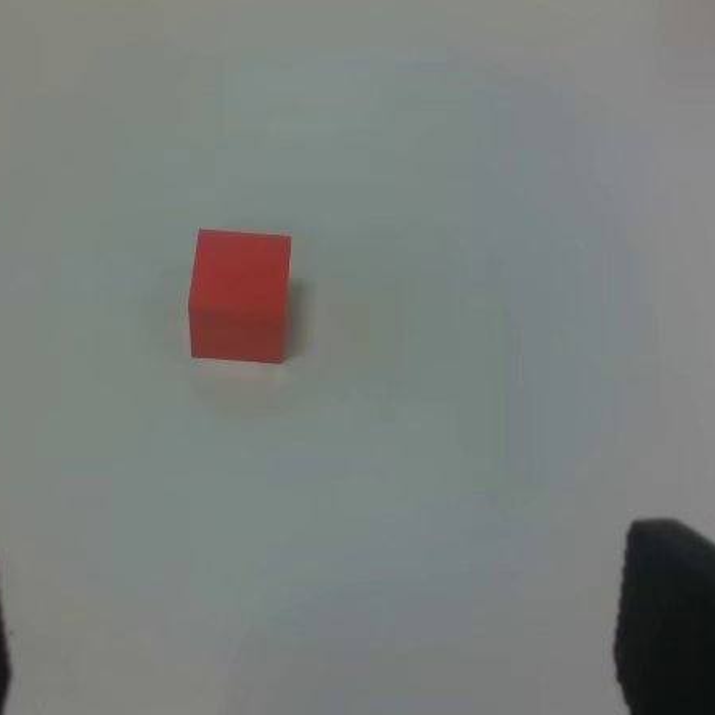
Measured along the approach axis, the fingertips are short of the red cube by 271 mm.
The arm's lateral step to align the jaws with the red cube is 6 mm to the left.
